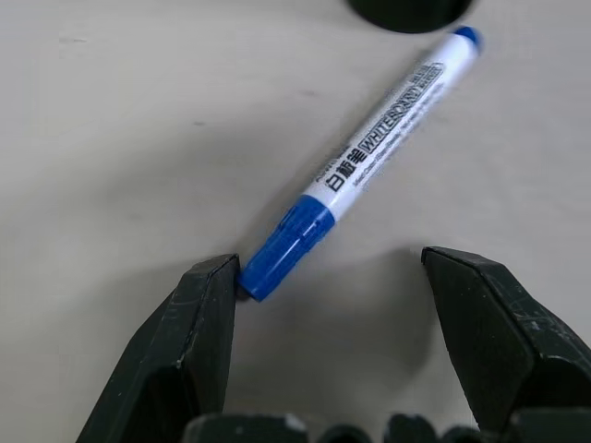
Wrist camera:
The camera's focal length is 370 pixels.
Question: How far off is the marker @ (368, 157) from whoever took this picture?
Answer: 11.1 centimetres

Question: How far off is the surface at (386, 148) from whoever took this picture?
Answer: 11.3 centimetres

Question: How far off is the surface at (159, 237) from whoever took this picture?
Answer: 11.0 centimetres

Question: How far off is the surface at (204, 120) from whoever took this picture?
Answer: 12.3 centimetres

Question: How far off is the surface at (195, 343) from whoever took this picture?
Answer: 6.4 centimetres

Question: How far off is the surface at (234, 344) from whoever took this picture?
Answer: 10.2 centimetres

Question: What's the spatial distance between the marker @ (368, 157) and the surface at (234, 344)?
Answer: 6.8 centimetres

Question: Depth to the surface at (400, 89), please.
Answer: 12.1 centimetres

